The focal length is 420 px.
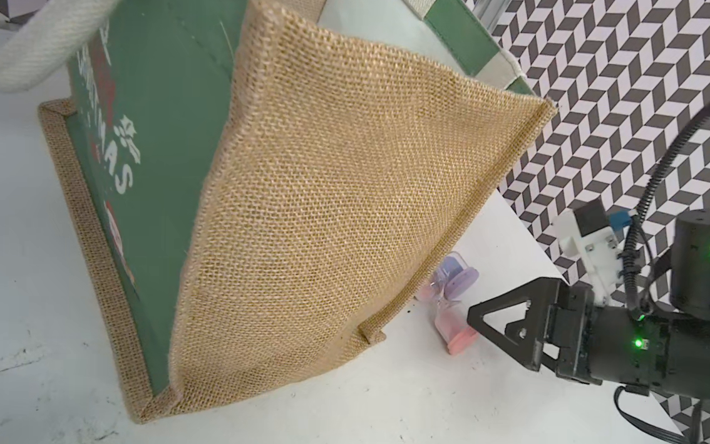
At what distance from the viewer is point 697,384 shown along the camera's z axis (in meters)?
0.232

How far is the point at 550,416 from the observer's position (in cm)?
39.3

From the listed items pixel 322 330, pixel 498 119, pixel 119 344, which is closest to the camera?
pixel 498 119

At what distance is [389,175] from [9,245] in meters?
0.246

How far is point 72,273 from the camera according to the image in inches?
11.77

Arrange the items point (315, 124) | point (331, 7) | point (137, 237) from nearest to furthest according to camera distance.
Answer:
point (315, 124) → point (137, 237) → point (331, 7)

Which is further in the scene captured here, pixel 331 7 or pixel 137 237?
pixel 331 7

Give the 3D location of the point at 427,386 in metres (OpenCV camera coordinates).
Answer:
(0.066, 0.138, 0.356)

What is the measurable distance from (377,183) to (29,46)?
0.421ft

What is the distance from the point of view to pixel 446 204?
0.234 meters

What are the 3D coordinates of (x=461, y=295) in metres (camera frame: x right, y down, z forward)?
(0.121, 0.077, 0.445)

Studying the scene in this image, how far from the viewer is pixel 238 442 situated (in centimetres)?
26.7

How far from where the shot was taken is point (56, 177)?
341 mm

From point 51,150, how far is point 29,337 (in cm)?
13.8

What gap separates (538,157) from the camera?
67.0 centimetres

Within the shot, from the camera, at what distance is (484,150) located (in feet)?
0.703

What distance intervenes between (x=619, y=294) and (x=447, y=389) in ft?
0.547

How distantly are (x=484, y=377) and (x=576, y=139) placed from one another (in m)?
0.414

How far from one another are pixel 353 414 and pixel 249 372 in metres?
0.097

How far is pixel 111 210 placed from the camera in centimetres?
25.0

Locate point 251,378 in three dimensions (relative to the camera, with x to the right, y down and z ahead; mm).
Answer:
(-60, 89, 260)

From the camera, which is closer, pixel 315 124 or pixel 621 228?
pixel 315 124

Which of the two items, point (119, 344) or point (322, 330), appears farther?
point (119, 344)
